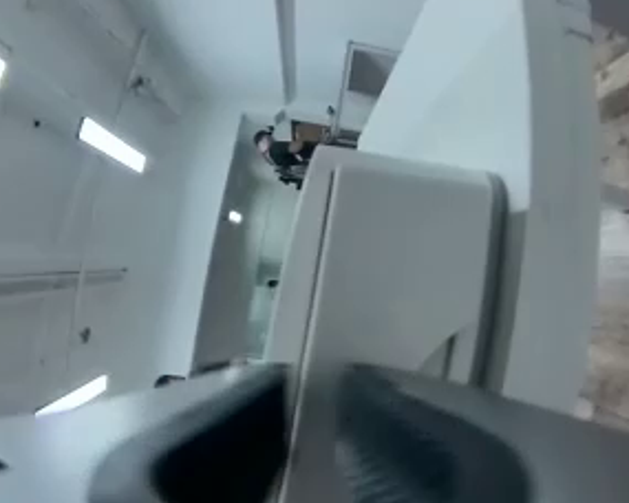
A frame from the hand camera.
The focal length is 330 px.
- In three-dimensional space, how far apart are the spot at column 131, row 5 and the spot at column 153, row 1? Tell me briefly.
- Somewhere around 0.29 m.
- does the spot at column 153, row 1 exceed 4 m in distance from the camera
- No.
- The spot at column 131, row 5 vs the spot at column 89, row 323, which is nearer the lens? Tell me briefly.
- the spot at column 131, row 5
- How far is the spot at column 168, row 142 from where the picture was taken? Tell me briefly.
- That's 4.39 m.
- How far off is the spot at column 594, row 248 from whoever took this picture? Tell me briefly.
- It's roughly 0.13 m from the lens.
